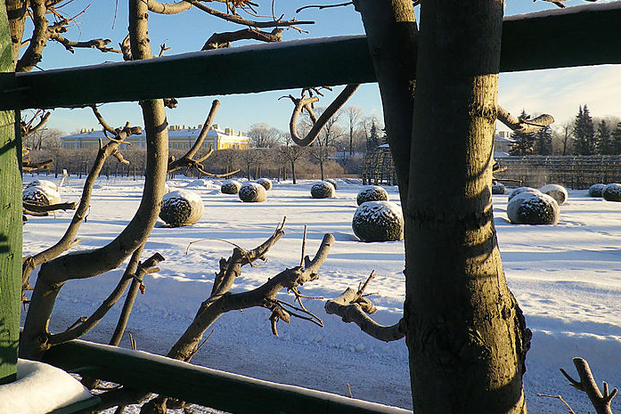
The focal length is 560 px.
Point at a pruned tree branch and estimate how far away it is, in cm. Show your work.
Pixel: (362, 313)
Endpoints: (339, 296), (402, 338)
Size in the image = √((402 − 339)² + (338 − 296)²) = 76 px
Actual size ≈ 26.7 cm
Distance from the camera = focal length × actual size / size in the image = 560 × 26.7 / 76 = 196.7 cm
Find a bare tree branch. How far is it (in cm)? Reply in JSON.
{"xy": [592, 390], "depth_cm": 163.9}
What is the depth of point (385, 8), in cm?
162.4
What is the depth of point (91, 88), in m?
1.912
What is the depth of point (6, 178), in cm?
198.8
